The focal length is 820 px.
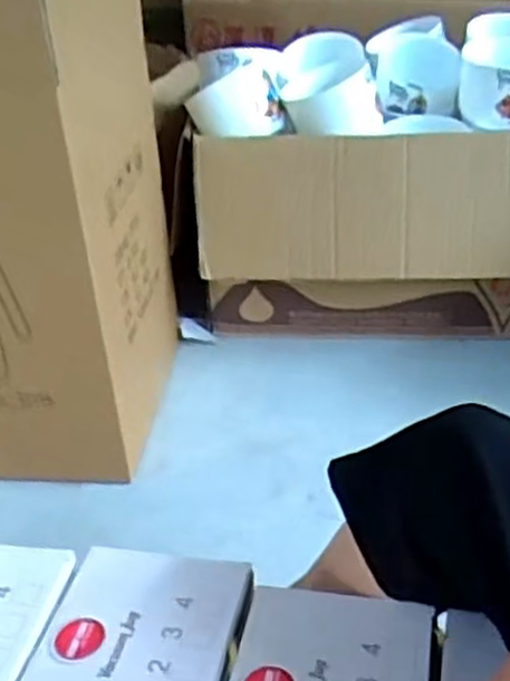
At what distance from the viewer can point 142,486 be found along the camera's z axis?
1.155m

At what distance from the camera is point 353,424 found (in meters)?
1.258

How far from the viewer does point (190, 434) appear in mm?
1233

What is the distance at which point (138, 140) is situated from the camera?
1.223 meters

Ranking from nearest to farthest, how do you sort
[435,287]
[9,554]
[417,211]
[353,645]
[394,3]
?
[353,645], [9,554], [417,211], [435,287], [394,3]

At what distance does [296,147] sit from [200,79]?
46.6cm

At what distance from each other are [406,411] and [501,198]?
35.5cm

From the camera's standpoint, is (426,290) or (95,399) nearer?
(95,399)

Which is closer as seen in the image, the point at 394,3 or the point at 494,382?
the point at 494,382

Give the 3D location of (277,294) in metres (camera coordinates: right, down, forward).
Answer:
(0.039, -0.078, 1.413)

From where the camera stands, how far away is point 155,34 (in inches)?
74.33

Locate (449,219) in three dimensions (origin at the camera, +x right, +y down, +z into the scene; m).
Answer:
(0.296, -0.183, 1.254)

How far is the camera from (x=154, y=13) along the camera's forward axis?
71.26 inches

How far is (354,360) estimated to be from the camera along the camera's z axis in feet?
4.613

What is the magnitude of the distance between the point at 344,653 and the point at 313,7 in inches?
60.01

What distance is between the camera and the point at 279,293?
141.0 cm

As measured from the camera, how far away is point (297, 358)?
1402 millimetres

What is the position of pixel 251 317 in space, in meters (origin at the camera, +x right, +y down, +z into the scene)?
(-0.005, -0.040, 1.480)

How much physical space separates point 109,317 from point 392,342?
1.803 feet

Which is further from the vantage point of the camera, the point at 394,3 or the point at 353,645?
the point at 394,3

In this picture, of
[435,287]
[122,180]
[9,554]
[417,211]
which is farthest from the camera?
[435,287]

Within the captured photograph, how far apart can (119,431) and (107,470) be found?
6.7 cm

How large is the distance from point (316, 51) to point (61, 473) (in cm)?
82.2
